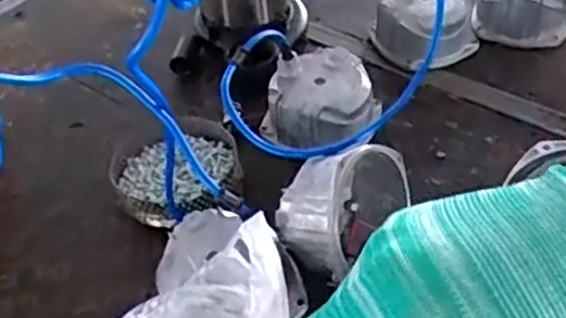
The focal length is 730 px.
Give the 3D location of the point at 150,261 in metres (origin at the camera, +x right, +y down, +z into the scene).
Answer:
(-0.141, 0.109, 0.781)

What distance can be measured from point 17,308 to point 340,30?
56.8 centimetres

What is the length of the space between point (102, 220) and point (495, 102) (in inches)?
19.38

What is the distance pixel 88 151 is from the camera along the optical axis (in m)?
0.91

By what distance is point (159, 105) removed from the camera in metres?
0.66

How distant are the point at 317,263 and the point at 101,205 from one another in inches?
11.88

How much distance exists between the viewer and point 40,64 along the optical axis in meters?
1.08

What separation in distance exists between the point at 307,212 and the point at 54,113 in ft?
1.48

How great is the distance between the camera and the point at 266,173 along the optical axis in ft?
2.79

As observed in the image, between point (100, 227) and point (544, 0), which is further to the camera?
point (544, 0)

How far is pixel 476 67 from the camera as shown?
37.28 inches

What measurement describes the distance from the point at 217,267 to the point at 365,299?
0.38 meters

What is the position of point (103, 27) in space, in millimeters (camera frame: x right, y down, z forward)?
(-272, -200, 1138)

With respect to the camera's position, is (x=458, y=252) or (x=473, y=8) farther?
(x=473, y=8)

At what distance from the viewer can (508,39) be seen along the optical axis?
0.97 m

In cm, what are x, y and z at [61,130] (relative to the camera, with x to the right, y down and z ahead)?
(-27.9, -3.5, 94.0)

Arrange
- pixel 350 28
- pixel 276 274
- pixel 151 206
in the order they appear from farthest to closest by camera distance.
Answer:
pixel 350 28, pixel 151 206, pixel 276 274

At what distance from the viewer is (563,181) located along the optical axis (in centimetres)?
26.0

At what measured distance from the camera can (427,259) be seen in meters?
0.24

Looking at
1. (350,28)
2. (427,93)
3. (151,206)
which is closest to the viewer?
(151,206)

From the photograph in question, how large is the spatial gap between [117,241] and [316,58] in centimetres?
31.5

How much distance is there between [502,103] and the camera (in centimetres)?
89.2

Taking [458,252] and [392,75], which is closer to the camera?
[458,252]
